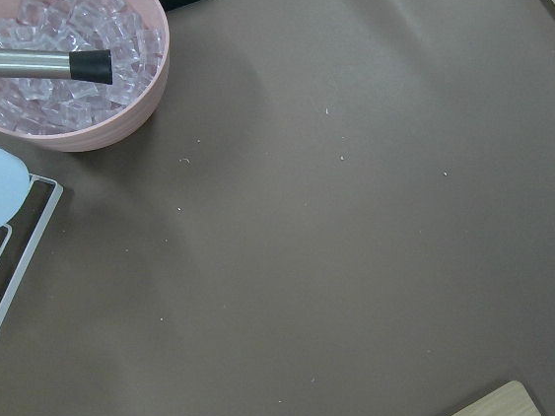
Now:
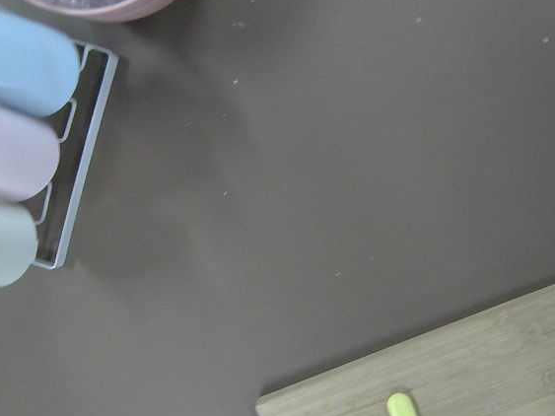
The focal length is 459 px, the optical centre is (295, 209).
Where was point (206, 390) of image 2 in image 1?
out of view
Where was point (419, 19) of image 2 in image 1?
[341, 160]
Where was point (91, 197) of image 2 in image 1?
[12, 327]
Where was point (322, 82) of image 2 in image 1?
[260, 210]
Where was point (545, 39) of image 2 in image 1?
[443, 177]
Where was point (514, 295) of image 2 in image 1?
[454, 409]
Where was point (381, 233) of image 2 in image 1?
[321, 351]
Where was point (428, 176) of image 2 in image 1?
[361, 294]
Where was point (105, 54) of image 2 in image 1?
[51, 185]
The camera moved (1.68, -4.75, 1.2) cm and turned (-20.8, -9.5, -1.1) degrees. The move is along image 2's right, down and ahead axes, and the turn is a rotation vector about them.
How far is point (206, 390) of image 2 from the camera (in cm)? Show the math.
Same point in image 1: out of view, so can't triangulate
Depth: about 45.3 cm
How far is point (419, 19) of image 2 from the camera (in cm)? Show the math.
Same point in image 1: (341, 160)
Lens distortion: small
Without the rotation = (341, 160) rotated by (20.8, 9.5, 1.1) degrees = (434, -27)
Parallax in y = -27 - 19 = -46 px
Pixels from centre = -27 - 209 = -236 px
Depth = (focal length * move down - pixels from centre * move ahead) / parallax = (459 * (-4.75) - (-236) * 1.2) / (-46) = (-2180.25 - (-283.2)) / (-46) = -1897.05 / (-46) = 41.2 cm
